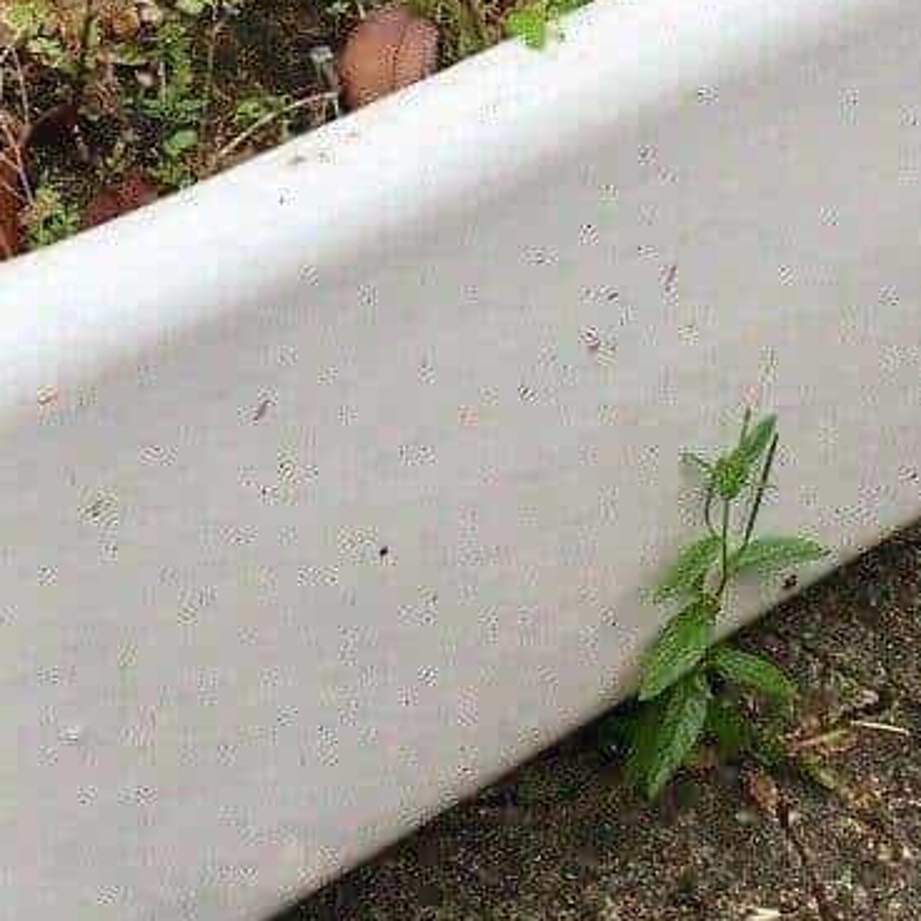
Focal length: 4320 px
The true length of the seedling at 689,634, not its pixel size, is 11.2 cm.
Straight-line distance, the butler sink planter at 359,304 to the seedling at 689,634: 20.4 cm.
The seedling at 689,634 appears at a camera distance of 122.2 cm.
